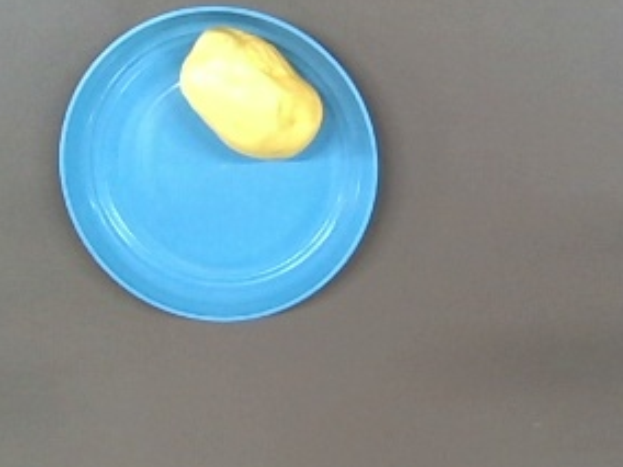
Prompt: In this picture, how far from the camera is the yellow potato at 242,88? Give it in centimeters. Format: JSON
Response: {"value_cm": 49.1}

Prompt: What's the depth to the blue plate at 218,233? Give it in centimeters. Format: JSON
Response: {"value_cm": 55.9}

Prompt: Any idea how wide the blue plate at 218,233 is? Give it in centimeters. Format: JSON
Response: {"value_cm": 19.9}

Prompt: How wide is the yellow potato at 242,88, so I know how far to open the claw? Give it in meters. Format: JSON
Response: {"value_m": 0.060}

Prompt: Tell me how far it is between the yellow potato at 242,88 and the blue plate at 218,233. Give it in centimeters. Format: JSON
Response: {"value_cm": 10.9}

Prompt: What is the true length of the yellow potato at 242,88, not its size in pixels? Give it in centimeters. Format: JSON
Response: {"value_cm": 8.9}

